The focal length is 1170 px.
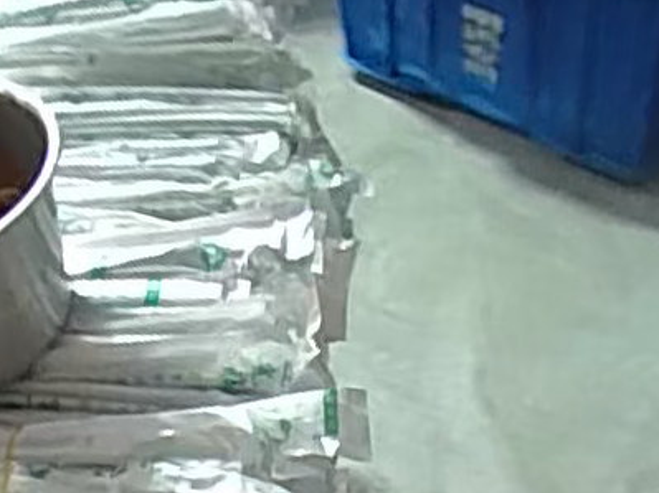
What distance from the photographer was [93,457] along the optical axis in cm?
41.1

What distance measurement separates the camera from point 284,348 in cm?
45.1

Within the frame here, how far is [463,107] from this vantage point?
127.4cm

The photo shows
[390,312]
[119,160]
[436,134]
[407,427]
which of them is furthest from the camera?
[436,134]

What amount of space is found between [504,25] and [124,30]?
57.7 centimetres

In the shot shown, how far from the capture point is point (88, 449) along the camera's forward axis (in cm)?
41.4

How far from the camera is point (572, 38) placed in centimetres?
111.2

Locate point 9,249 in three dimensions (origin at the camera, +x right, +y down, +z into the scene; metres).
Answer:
(-0.118, 0.001, 0.434)

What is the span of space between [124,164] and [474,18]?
26.48 inches

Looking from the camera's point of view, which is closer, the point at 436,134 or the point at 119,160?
the point at 119,160

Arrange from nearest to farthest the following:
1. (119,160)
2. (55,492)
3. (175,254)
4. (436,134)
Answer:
(55,492) → (175,254) → (119,160) → (436,134)

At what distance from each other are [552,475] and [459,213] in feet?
1.094

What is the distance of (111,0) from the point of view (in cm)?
68.7

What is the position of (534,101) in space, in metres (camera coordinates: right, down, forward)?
(0.208, -0.147, 1.212)

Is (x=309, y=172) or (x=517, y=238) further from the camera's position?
(x=517, y=238)

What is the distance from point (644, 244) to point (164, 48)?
60.7 centimetres

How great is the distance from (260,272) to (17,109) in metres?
0.117

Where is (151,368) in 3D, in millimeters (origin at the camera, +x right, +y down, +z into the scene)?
(-69, 47, 453)

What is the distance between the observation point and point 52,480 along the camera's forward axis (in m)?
0.408

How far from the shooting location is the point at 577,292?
1.054 m

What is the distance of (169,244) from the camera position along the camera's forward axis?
1.665 ft

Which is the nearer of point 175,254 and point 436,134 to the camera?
point 175,254

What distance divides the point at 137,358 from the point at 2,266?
0.204 feet
